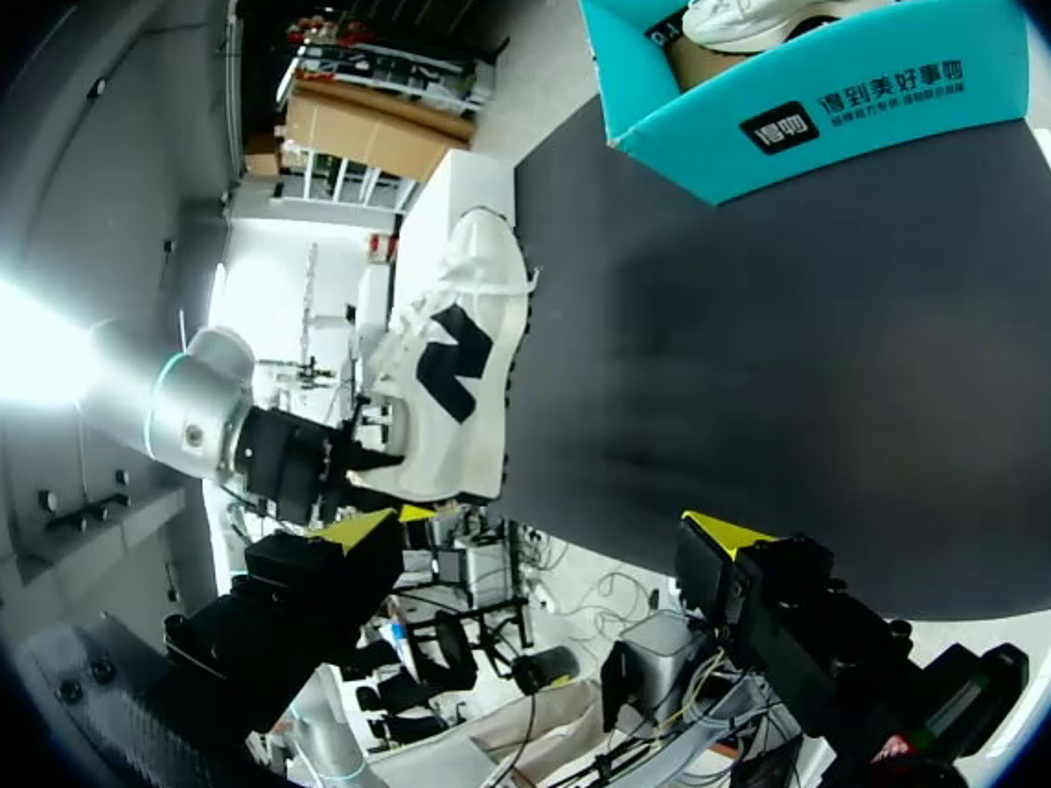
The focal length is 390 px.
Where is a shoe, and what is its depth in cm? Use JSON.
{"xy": [442, 359], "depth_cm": 31.9}
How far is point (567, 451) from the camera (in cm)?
57.0
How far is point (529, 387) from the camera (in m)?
0.66
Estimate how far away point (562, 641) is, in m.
1.77
